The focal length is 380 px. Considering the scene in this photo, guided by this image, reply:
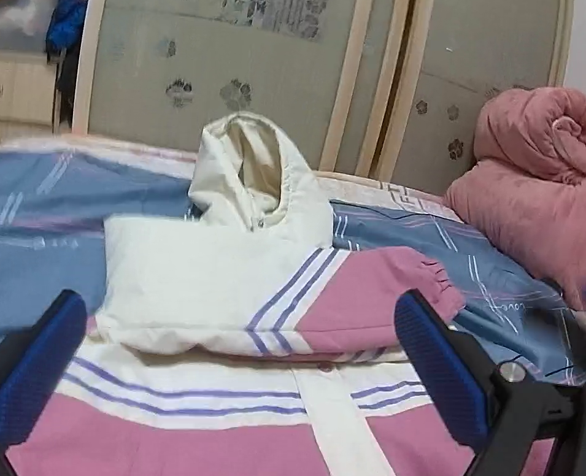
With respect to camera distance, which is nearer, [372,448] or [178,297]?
[372,448]

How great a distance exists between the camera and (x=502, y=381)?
0.074 meters

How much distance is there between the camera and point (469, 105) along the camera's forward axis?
122.6 cm

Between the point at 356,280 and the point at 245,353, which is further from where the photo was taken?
the point at 356,280

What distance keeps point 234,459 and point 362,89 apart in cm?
111.9

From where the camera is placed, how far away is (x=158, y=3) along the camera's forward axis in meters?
0.837

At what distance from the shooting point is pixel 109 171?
698 millimetres

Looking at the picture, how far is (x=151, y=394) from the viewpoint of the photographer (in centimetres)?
29.6

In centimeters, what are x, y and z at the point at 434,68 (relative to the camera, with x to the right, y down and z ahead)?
(49.8, -55.0, 112.6)

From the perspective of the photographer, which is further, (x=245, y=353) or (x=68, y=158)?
(x=68, y=158)

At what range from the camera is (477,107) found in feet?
4.064

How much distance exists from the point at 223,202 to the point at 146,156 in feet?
1.464

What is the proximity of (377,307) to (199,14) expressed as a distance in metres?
0.895

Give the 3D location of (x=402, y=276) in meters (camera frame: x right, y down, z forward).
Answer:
(0.148, 0.054, 0.491)

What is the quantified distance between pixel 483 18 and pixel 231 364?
1.378 metres

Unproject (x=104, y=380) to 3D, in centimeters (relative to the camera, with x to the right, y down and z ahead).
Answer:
(-15.3, 12.6, 27.6)

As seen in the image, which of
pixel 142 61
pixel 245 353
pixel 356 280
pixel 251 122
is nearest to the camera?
pixel 245 353

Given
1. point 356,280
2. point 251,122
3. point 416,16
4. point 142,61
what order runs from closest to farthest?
1. point 356,280
2. point 251,122
3. point 142,61
4. point 416,16

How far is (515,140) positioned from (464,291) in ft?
1.683

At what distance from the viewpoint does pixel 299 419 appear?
32.2 cm

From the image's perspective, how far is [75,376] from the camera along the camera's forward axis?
0.260 meters

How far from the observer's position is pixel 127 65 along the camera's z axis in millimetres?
898

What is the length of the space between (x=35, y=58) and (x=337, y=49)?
3.072 ft
